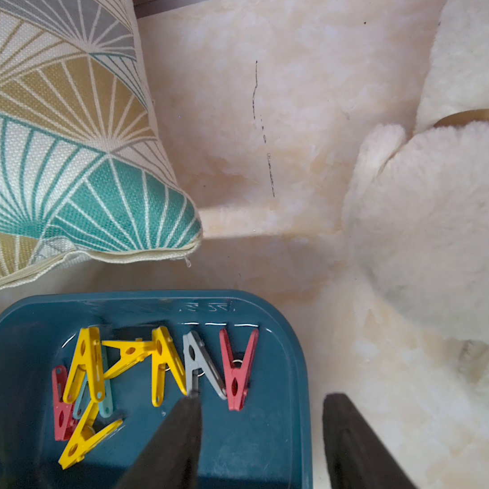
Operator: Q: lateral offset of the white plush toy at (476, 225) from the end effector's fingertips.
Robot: right 100 mm
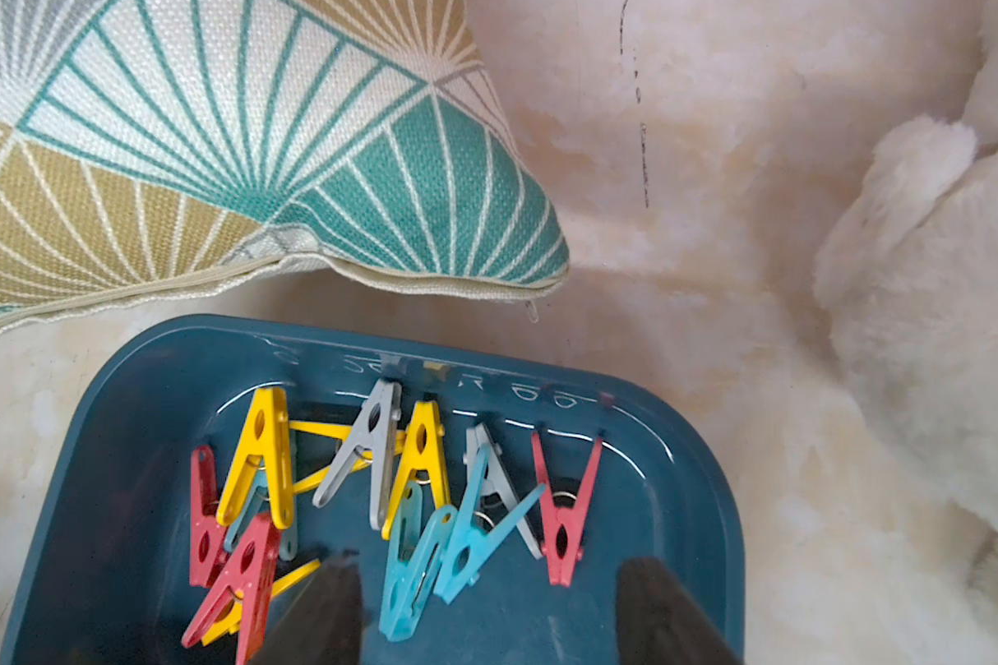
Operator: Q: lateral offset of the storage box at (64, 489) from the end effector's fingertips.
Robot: left 160 mm
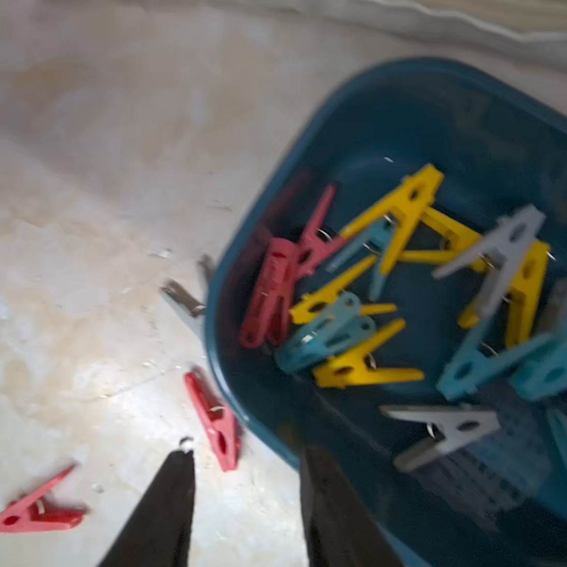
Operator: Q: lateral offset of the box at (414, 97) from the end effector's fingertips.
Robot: right 78 mm
